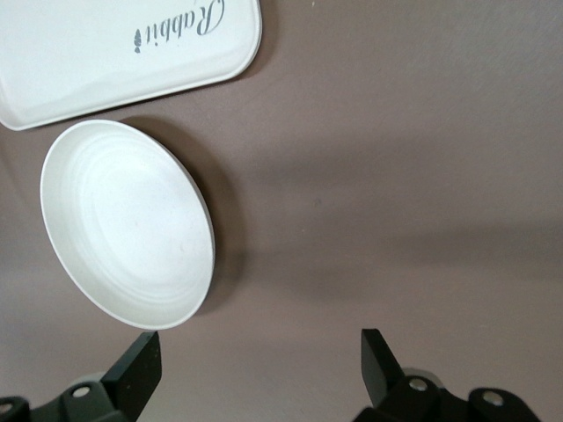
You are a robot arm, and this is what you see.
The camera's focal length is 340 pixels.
point 537,189 depth (from camera)	19.6 cm
distance camera to point 97,184	32.3 cm
distance camera to point 462,234	21.9 cm
point 94,202 depth from viewpoint	33.2 cm
point 12,196 depth value	38.3 cm
depth reading for point 192,69	25.1 cm
point 291,216 depth estimate	26.4 cm
distance point 192,69 to point 291,216	13.3 cm
